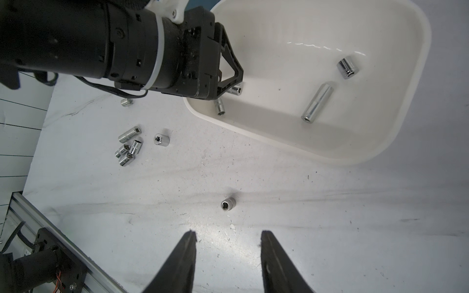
Direction to move the gripper sideways, away from the single upright socket at [161, 139]: right.
Sliding the single upright socket at [161, 139] over to the lone socket at [229, 204] would move it in the image in this vertical direction: down.
